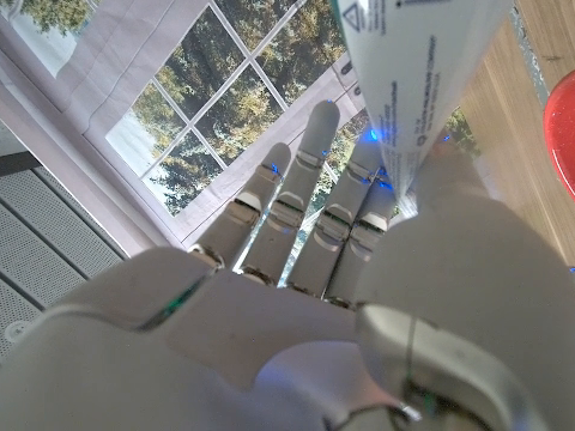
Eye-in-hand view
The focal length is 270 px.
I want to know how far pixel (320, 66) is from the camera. 55.0 centimetres
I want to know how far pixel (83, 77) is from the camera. 67.1 centimetres
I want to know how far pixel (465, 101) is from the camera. 48.2 centimetres
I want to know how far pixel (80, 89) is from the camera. 68.2 centimetres
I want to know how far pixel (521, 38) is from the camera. 26.5 centimetres
